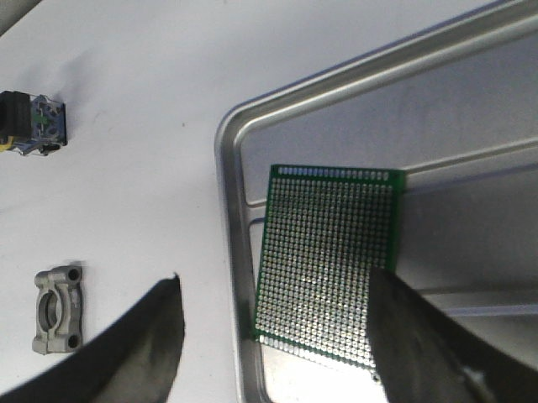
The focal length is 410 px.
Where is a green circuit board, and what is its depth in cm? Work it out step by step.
Position in the image: (331, 228)
Opposite edges: (316, 359), (338, 168)
Size in pixels = sqrt((338 - 316)**2 + (359 - 168)**2) = 192 px
Physical size ~ 7.9 cm
Distance = focal length * physical size / size in pixels = 410 * 7.9 / 192 = 16.9 cm
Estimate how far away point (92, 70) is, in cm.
28.5
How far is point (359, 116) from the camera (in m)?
0.169
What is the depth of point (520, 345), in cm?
13.1
